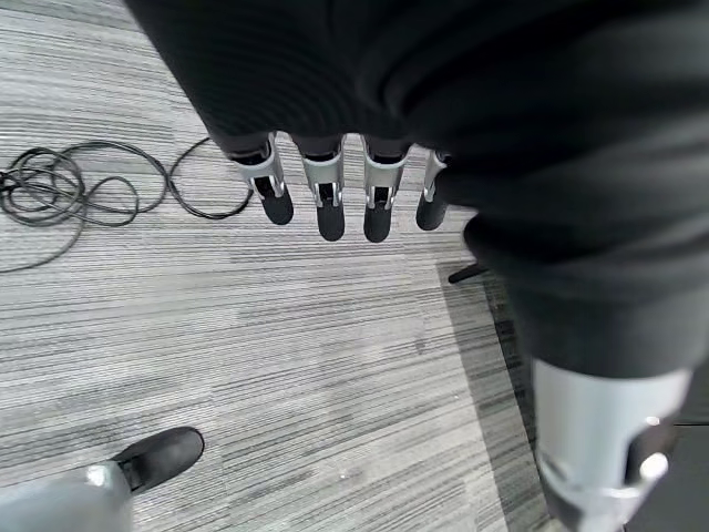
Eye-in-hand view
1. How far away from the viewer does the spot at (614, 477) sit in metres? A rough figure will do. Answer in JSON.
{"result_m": 0.07}
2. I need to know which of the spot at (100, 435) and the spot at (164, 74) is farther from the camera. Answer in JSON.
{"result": "spot at (164, 74)"}
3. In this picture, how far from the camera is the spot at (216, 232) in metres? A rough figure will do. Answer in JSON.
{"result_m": 0.63}
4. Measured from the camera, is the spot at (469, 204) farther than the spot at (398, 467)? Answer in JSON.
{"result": false}
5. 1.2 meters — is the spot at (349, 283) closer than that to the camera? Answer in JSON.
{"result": true}
